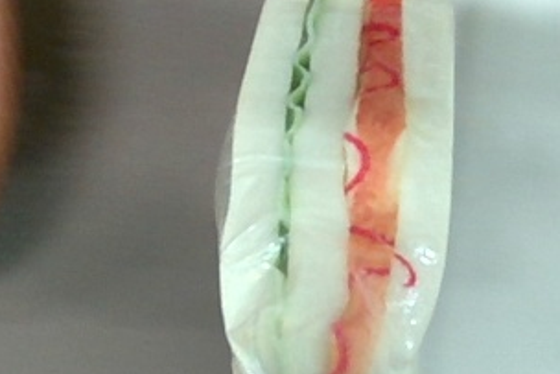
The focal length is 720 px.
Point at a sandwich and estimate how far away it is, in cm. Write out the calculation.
Position in the image: (336, 198)
Edge pixels: (220, 278), (439, 284)
Size in the image = √((439 - 220)² + (284 - 278)²) = 219 px
True size ≈ 4.4 cm
Depth = focal length · true size / size in the image = 720 · 4.4 / 219 = 14.5 cm
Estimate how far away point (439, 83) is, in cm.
16.0
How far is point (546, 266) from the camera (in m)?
0.302
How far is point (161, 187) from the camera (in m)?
0.301
